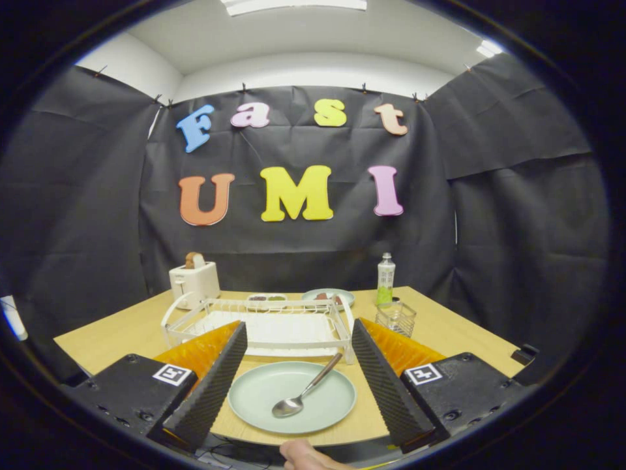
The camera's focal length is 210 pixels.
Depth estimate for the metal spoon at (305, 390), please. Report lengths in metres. Approximately 0.250m.
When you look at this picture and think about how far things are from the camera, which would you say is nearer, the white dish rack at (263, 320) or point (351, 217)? The white dish rack at (263, 320).
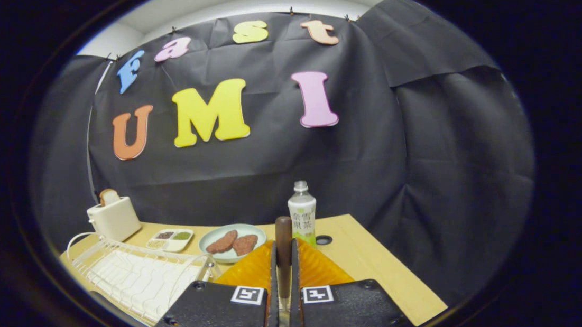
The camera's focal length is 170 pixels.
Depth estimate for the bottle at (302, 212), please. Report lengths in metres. Approximately 0.322m.
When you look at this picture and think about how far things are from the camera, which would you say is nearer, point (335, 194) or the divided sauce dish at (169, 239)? The divided sauce dish at (169, 239).
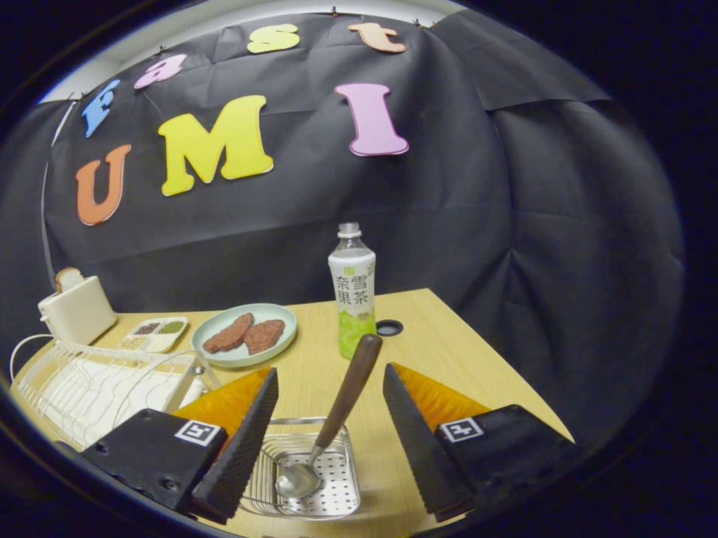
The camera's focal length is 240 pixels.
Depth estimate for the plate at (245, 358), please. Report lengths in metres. Approximately 0.306m.
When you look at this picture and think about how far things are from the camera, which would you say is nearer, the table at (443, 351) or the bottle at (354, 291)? The bottle.
